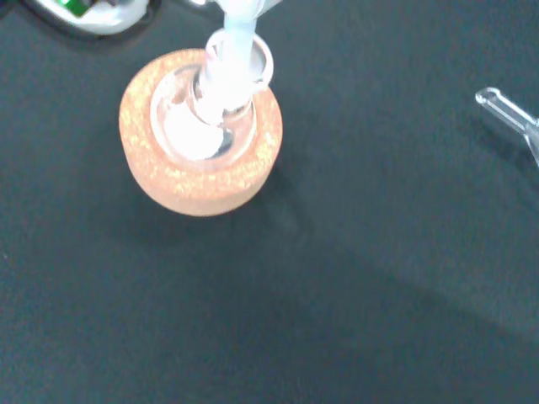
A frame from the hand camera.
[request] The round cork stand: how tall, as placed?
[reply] 3.1cm
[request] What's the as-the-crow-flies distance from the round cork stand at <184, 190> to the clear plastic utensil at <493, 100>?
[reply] 19.3cm
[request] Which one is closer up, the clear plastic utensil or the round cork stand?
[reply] the round cork stand
